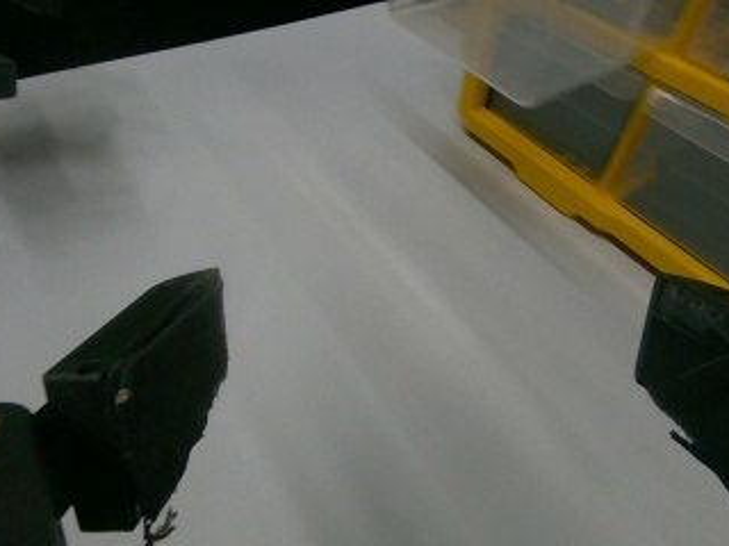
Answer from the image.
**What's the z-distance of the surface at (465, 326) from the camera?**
28.6 cm.

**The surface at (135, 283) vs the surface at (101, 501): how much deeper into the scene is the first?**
23.5 cm.

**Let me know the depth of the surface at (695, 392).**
7.6 cm.

